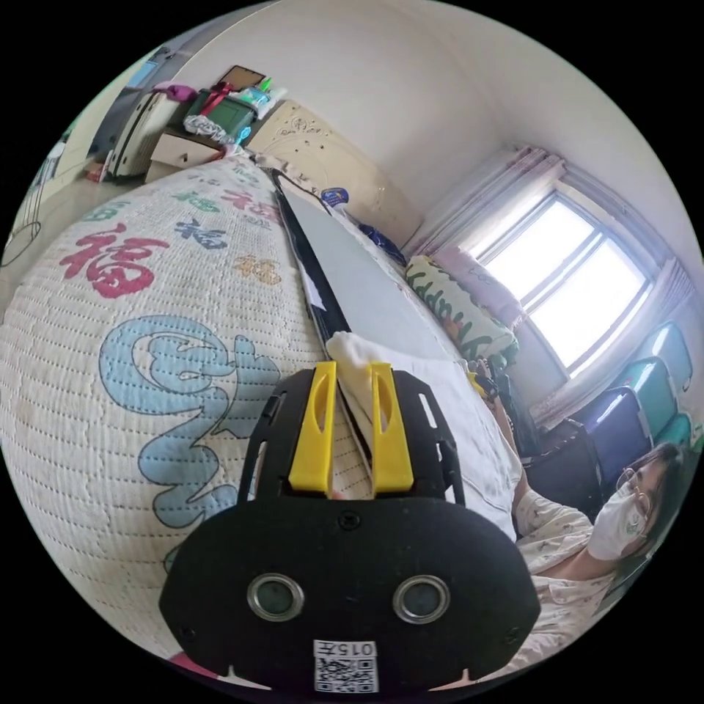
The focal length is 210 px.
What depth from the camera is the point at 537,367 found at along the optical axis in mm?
1533

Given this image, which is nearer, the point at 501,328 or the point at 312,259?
the point at 312,259

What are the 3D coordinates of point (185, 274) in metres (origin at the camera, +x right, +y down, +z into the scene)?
(-0.217, -0.108, 0.198)

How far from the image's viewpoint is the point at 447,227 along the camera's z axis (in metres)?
2.210

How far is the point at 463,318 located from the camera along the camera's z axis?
139.4 cm

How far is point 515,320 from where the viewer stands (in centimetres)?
131.1

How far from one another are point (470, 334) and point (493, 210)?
1882mm

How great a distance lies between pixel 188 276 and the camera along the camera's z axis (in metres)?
0.200

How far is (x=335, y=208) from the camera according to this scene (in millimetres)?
1964

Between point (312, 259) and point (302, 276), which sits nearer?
point (302, 276)

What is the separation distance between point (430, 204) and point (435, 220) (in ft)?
1.105

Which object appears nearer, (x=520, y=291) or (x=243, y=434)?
(x=243, y=434)

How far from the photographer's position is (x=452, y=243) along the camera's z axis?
2.142m

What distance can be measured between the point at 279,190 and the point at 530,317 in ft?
8.234

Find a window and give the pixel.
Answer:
(571,286)

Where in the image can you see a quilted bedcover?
(147, 308)

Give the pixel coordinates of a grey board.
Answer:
(360, 272)

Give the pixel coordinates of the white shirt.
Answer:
(458, 422)

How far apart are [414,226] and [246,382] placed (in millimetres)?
3350

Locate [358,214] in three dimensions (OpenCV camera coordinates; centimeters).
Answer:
(3.2, -185.4, 227.6)

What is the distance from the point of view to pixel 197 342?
17.0 centimetres

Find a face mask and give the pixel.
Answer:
(620,517)
